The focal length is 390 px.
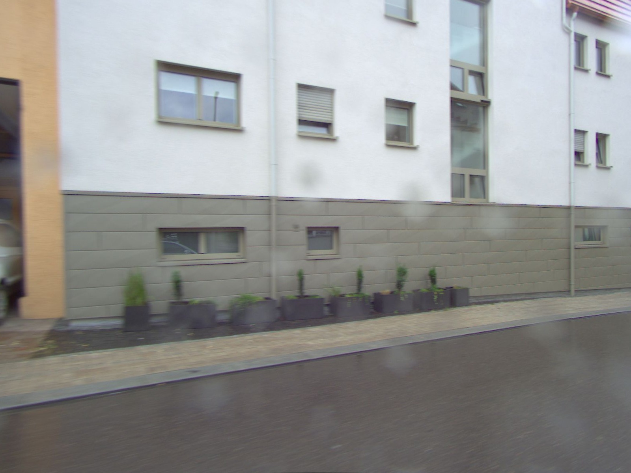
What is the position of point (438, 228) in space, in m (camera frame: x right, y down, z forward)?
(3.08, -0.19, 9.66)

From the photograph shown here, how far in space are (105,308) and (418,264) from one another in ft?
22.0

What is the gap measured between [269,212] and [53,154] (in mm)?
3850

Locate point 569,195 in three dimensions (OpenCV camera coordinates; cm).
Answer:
(768, -120, 1166)

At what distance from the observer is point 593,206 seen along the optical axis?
12345 millimetres

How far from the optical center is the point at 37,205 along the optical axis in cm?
666

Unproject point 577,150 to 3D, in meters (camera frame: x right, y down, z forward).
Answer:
(8.36, -2.64, 12.31)

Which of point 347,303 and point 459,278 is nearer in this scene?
point 347,303

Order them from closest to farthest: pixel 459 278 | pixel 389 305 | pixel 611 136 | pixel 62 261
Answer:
pixel 62 261, pixel 389 305, pixel 459 278, pixel 611 136

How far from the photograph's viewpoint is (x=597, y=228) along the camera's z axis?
12739 mm

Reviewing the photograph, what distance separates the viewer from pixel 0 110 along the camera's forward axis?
651 centimetres

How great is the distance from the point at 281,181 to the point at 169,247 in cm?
247

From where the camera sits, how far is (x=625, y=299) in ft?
34.3

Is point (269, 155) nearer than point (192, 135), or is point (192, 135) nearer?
point (192, 135)

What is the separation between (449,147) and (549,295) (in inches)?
195

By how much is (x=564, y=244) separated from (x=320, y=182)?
27.5ft

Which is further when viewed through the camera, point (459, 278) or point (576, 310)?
point (459, 278)

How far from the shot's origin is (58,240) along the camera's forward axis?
268 inches

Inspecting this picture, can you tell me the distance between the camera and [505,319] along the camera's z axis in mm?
7524

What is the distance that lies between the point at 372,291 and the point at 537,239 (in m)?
5.95

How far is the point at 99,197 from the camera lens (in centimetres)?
657

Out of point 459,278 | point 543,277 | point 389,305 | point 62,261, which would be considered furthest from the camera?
point 543,277

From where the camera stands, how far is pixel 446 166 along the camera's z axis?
32.0ft
